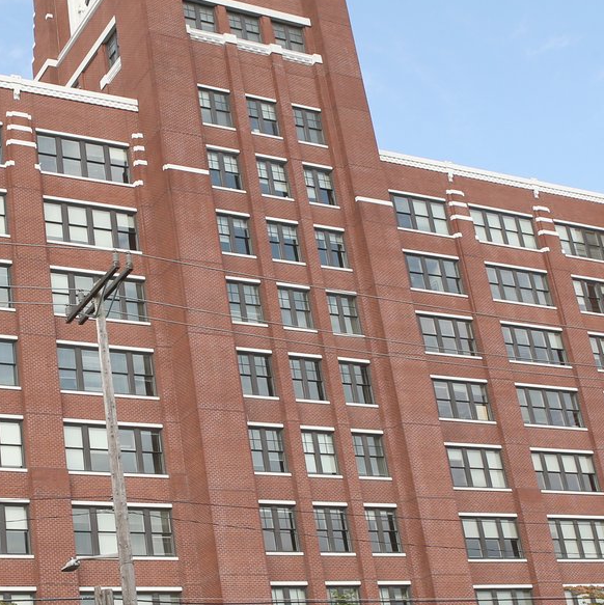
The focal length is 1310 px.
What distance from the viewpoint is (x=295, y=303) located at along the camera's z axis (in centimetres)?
5287

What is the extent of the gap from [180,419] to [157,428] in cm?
91

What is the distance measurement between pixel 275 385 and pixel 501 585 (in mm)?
12355

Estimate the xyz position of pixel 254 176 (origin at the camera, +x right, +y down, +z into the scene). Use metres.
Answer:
(-1.96, -5.19, 54.26)

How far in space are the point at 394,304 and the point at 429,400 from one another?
4.29m

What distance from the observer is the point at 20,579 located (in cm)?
4221

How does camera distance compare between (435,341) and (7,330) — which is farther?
(435,341)

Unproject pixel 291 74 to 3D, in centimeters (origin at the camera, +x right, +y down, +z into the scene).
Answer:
(-48, -1012, 5834)

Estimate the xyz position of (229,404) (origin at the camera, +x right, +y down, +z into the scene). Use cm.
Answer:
(-265, 375, 4795)

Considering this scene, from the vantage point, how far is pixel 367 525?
49.7 meters

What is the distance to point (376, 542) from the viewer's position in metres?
49.8

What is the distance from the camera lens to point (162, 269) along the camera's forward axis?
50.5 meters

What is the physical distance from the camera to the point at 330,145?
5765cm

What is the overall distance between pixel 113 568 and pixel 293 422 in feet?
31.3

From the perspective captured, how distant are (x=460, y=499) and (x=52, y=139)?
21.8m

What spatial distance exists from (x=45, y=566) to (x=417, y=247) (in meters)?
23.8

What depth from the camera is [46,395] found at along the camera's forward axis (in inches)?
1788

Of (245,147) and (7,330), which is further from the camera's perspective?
(245,147)

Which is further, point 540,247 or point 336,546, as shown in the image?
point 540,247

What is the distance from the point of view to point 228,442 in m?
47.1

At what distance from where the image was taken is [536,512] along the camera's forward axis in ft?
179
